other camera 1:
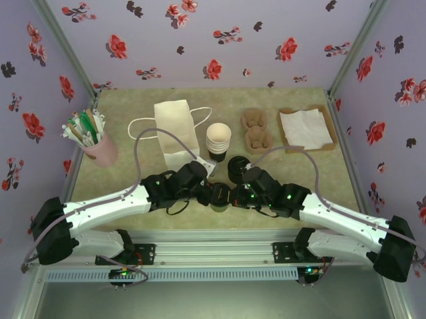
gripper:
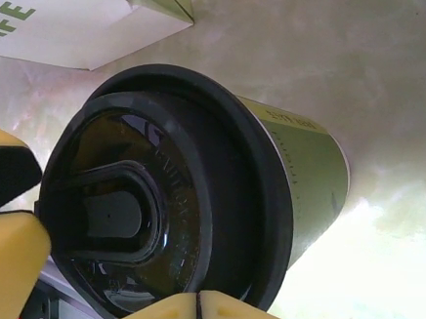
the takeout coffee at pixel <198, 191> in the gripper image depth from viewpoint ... 9 cm
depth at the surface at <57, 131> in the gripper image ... 34 cm
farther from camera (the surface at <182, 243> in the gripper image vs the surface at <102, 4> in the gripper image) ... the surface at <102, 4> in the gripper image
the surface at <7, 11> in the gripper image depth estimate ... 18 cm
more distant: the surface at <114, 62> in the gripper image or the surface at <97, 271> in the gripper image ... the surface at <114, 62> in the gripper image
